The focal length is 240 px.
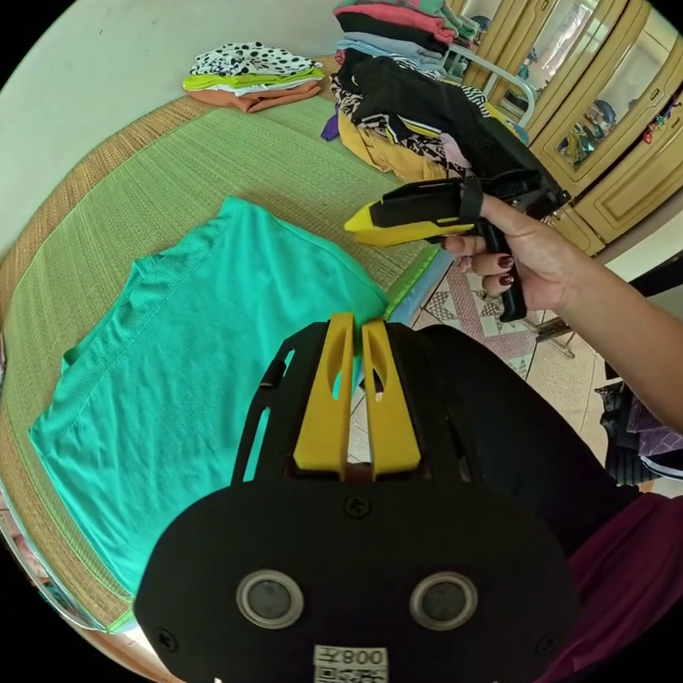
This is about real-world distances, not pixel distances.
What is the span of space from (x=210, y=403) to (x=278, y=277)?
0.574 ft

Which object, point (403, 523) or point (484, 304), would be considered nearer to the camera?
point (403, 523)

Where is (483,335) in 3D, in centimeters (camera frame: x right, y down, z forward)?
(60.6, -1.8, 92.2)

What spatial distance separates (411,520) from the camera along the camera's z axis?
0.046 metres

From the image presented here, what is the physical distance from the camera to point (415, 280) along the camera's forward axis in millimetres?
336

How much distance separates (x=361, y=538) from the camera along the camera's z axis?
4.3cm

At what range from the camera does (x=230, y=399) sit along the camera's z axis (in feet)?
0.856

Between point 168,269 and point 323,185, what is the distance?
29.0 cm

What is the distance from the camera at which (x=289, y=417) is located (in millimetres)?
76

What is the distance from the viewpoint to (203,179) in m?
0.367

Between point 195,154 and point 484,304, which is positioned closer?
point 195,154

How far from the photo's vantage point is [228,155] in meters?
0.389

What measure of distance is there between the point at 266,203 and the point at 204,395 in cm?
30.9

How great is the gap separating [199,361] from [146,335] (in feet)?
0.327

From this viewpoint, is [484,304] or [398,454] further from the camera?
[484,304]

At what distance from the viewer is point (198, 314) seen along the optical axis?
0.933 feet

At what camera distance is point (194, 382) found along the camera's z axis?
261mm

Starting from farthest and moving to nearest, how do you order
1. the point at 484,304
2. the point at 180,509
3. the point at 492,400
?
the point at 484,304 > the point at 492,400 > the point at 180,509

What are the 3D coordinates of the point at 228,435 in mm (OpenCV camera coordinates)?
(-128, 107, 248)

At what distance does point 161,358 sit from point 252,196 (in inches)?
11.68

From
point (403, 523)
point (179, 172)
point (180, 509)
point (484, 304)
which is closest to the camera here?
point (403, 523)

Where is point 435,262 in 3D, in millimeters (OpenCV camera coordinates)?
(148, -124, 350)

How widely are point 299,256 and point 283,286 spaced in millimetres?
48
